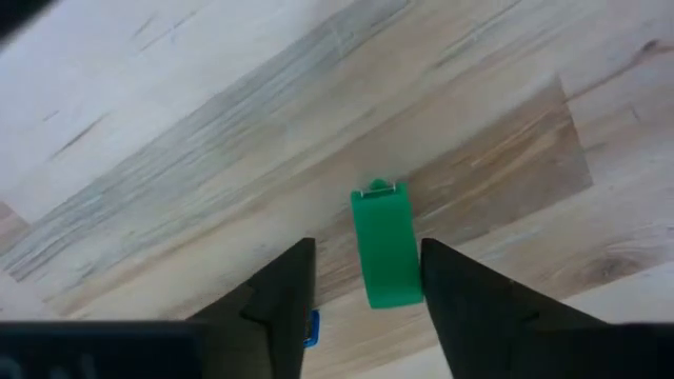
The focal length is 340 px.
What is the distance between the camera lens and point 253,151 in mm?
115

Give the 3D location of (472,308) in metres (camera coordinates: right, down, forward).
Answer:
(0.029, 0.025, 0.073)

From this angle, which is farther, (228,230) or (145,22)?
(228,230)

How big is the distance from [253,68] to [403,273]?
7.7 centimetres

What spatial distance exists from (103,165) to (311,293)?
0.289 ft

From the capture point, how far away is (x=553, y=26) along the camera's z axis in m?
0.093

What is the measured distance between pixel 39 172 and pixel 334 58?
113 mm

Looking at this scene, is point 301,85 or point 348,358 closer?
point 301,85

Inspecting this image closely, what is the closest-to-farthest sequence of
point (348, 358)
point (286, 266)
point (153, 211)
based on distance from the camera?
point (286, 266) → point (153, 211) → point (348, 358)

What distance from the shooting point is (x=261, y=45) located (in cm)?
9.9

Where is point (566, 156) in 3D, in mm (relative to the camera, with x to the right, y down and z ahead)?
(73, -12, 109)

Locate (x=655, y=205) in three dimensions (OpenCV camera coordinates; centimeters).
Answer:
(10.8, 0.4, 11.5)

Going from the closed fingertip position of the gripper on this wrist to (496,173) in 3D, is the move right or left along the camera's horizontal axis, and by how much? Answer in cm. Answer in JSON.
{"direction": "right", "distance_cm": 4.2}

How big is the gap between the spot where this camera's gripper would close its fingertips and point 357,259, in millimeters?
24

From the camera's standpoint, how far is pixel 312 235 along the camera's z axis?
0.128 metres

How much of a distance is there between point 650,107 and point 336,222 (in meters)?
0.104

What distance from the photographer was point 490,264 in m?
0.131

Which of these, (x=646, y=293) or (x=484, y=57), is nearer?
(x=484, y=57)

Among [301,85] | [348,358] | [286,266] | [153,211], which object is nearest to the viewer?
[286,266]

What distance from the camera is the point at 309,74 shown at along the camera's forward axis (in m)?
0.102

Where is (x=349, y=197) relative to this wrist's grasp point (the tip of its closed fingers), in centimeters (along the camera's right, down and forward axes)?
(-0.7, -1.8, 1.1)

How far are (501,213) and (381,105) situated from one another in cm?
5.8

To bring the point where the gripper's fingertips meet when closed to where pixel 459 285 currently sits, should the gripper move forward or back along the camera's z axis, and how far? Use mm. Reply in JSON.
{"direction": "back", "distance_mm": 31}

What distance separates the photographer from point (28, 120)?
0.113 meters

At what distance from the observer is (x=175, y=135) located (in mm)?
113

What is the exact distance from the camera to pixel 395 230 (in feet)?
0.342
